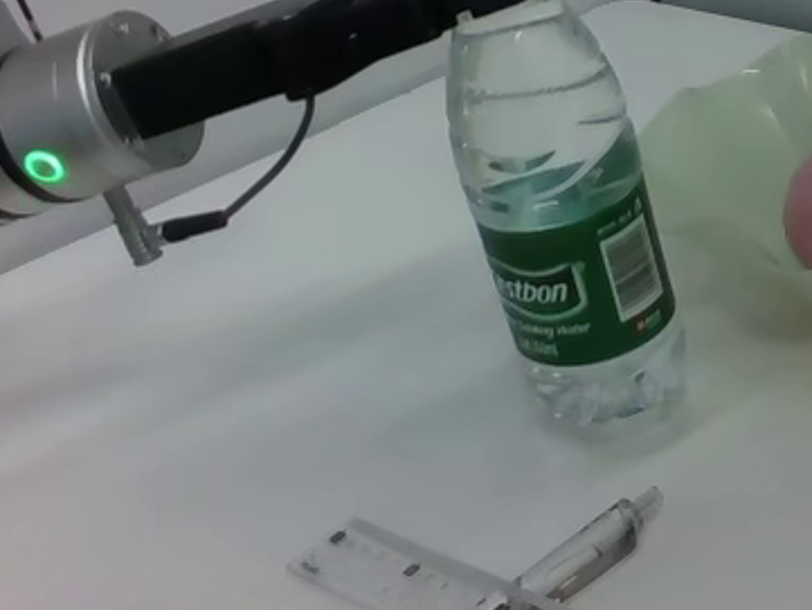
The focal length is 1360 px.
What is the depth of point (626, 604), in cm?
40.8
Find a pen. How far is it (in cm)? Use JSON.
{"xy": [612, 534], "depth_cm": 42.6}
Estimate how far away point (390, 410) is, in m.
0.55
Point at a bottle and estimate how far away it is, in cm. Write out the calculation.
Location: (543, 133)
Endpoints: (465, 187), (636, 138)
Apparent size = sqrt((636 - 465)**2 + (187 - 138)**2) = 178 px
Actual size ~ 5.9 cm
Distance from the camera = focal length * actual size / apparent size = 1360 * 5.9 / 178 = 45.1 cm
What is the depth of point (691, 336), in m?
0.54
